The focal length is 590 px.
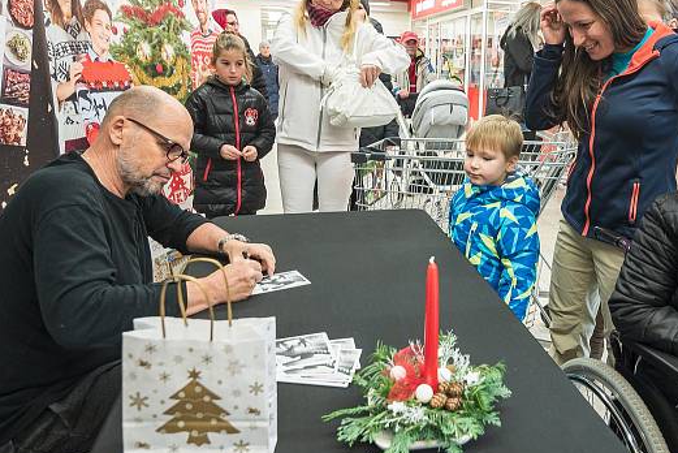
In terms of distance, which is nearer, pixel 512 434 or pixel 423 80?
pixel 512 434

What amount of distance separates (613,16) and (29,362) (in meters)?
1.81

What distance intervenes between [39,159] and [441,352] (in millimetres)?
2133

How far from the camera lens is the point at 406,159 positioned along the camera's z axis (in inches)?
106

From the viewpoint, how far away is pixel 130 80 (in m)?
3.76

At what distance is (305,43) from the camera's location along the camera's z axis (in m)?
3.21

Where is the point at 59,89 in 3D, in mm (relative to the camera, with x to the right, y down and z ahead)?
(-1233, -608, 2750)

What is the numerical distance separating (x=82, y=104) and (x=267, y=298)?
6.46 feet

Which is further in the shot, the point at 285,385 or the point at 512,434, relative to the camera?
the point at 285,385

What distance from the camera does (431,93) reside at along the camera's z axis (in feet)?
14.2

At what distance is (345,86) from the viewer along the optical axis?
10.3ft

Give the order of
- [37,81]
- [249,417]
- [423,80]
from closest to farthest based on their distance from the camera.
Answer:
[249,417]
[37,81]
[423,80]

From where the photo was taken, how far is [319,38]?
10.6 feet

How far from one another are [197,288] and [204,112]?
2.32m

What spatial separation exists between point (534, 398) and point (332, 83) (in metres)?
2.45

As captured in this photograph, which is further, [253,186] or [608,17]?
[253,186]

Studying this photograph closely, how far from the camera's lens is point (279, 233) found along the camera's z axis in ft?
7.04

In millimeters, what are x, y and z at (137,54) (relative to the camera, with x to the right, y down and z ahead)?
(-1282, -1105, 3929)

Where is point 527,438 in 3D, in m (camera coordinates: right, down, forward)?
(0.30, 0.34, 0.91)

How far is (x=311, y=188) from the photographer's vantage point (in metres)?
3.44

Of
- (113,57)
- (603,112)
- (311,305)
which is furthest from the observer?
(113,57)

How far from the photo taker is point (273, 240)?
207cm

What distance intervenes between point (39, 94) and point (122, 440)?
2029 millimetres
